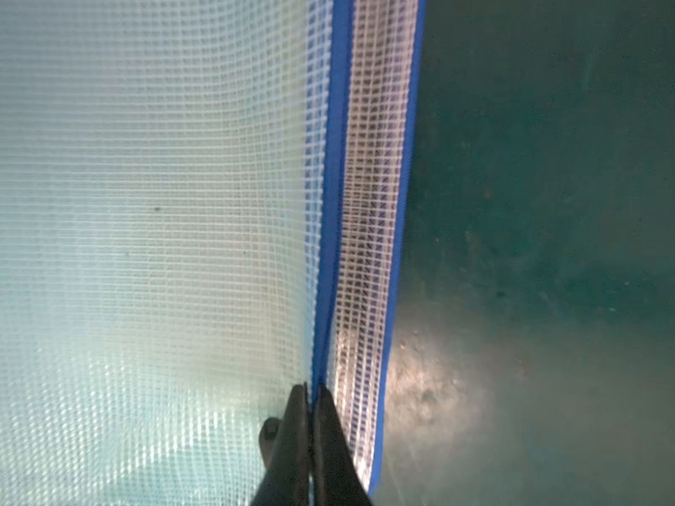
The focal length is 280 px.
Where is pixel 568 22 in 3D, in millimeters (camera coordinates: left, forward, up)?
(-76, 98, 71)

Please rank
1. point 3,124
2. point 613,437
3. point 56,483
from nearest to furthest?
point 3,124 < point 56,483 < point 613,437

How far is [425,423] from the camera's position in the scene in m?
0.123

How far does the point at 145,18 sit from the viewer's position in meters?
0.081

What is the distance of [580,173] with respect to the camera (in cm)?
10.8

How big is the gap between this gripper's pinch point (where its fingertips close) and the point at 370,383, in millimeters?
25

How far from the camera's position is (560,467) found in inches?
5.19

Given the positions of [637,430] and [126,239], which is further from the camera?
[637,430]

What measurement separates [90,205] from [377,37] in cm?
10.9

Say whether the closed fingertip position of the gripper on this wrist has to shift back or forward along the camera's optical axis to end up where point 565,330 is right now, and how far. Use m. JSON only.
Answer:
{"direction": "forward", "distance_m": 0.024}

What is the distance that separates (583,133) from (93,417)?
0.202 meters

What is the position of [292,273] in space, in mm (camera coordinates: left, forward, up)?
(17, 106, -7)

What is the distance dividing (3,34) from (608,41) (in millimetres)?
194

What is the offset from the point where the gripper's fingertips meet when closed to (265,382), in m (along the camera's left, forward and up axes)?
(0.021, 0.015, 0.001)

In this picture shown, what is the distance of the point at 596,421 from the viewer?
0.129m

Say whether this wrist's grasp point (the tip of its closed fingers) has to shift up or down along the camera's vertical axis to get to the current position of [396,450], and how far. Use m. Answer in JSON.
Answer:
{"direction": "down", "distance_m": 0.030}

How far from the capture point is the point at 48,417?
0.097 meters

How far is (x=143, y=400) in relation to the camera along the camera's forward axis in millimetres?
103

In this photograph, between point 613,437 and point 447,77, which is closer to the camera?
point 447,77

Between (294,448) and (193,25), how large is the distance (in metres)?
0.116

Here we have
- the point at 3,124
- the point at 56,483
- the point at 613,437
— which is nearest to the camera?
the point at 3,124

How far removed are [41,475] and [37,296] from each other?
0.216 feet

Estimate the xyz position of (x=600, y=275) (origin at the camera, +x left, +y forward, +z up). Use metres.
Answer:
(-0.100, 0.116, -0.008)

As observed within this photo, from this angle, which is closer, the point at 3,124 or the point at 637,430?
the point at 3,124

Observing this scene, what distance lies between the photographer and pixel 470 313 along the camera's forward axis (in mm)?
115

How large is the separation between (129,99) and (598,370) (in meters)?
0.199

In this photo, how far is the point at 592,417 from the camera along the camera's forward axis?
0.128 m
